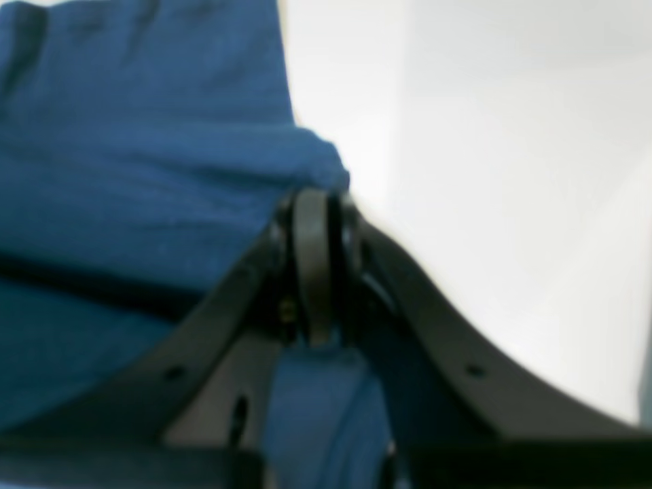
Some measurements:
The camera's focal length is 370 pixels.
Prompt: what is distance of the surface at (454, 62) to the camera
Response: 21.7 centimetres

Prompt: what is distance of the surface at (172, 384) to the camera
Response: 5.4 centimetres

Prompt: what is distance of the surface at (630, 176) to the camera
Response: 21.4 centimetres

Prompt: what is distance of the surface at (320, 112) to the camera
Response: 20.8 centimetres

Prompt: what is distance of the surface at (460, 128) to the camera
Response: 21.2 centimetres

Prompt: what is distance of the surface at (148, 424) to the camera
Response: 4.7 centimetres

